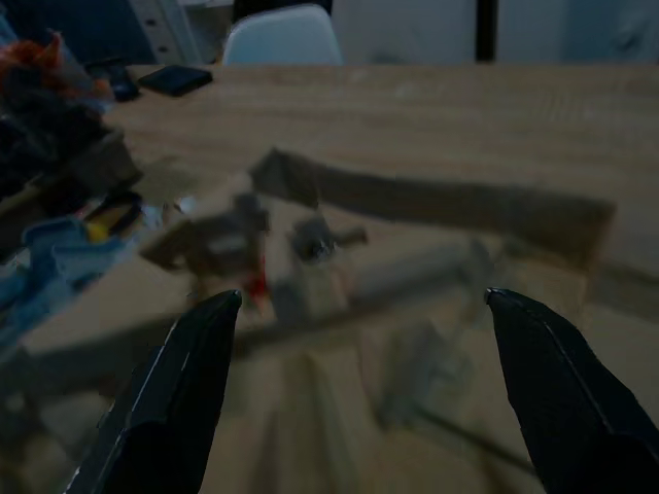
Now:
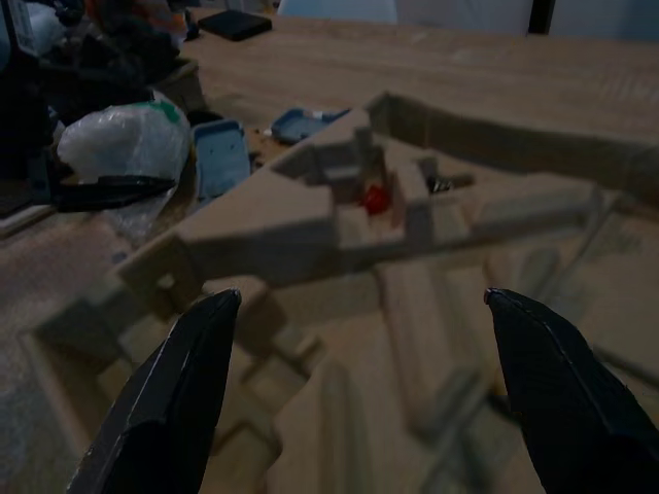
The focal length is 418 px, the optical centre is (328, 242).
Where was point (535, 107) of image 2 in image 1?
[441, 143]
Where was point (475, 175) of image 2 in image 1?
[366, 231]
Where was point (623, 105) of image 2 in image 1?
[524, 132]
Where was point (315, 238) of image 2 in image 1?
hidden
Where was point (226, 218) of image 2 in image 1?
[75, 323]
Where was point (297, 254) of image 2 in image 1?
hidden
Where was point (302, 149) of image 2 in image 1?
[176, 227]
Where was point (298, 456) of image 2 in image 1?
out of view
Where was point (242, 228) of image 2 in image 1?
[89, 335]
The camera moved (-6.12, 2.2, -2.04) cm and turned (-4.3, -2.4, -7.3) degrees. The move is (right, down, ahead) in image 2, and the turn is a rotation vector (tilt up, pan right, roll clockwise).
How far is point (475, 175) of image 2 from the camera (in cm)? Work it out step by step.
Same point in image 1: (366, 231)
Lens distortion: small
Without the rotation = (366, 231) rotated by (4.3, 2.4, 7.3) degrees = (387, 206)
Disparity in x = 387 - 475 = -88 px
Pixels from centre = 387 - 328 = 59 px
Depth = (focal length * move right - pixels from centre * move ahead) / disparity = (418 * (-6.12) - 59 * (-2.04)) / (-88) = (-2558.16 - (-120.36)) / (-88) = -2437.8 / (-88) = 27.7 cm
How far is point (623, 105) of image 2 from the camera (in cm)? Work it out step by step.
Same point in image 1: (524, 132)
Lens distortion: small
Without the rotation = (524, 132) rotated by (4.3, 2.4, 7.3) degrees = (565, 123)
Disparity in x = 565 - 623 = -58 px
Pixels from centre = 565 - 328 = 237 px
Depth = (focal length * move right - pixels from centre * move ahead) / disparity = (418 * (-6.12) - 237 * (-2.04)) / (-58) = (-2558.16 - (-483.48)) / (-58) = -2074.68 / (-58) = 35.8 cm
